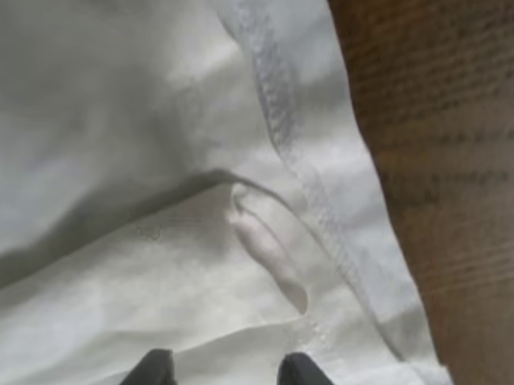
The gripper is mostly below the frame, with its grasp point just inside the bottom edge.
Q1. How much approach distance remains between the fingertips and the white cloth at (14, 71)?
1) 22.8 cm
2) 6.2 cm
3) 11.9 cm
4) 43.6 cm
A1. 2

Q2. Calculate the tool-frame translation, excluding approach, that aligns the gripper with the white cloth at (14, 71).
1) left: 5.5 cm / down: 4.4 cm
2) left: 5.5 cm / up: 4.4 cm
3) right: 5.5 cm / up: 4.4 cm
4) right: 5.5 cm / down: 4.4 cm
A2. 2

